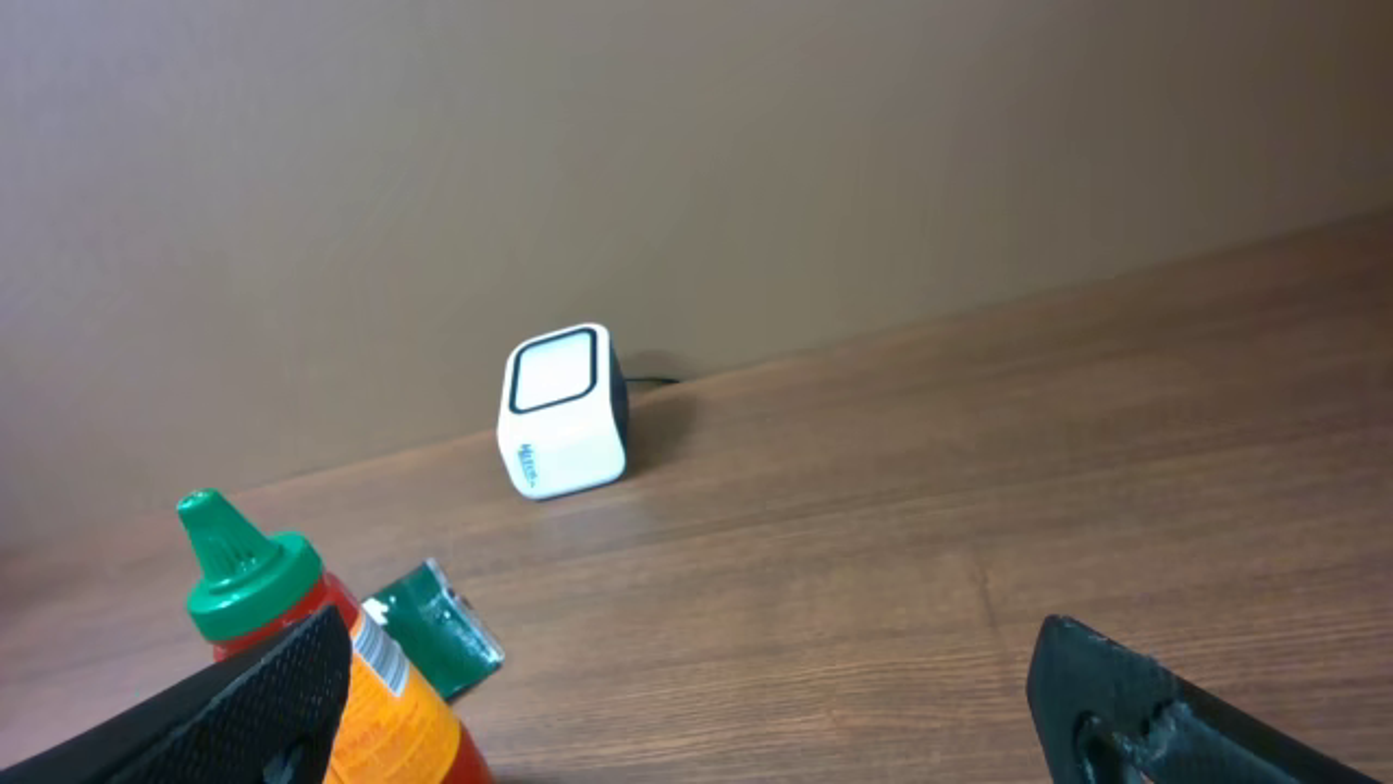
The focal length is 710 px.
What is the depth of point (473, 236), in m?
0.60
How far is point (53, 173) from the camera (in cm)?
59.9
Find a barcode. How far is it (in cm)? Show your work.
Pixel: (375, 645)
Endpoints: (359, 628), (406, 680)
Apparent size = √((406 - 359)² + (680 - 628)²) = 70 px
Actual size ≈ 2.5 cm
Depth = focal length · actual size / apparent size = 710 · 2.5 / 70 = 25.4 cm
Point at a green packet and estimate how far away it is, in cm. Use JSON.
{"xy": [418, 608], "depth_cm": 43.9}
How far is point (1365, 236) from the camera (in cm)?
50.5
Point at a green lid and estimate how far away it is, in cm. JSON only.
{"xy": [264, 569], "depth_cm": 21.6}
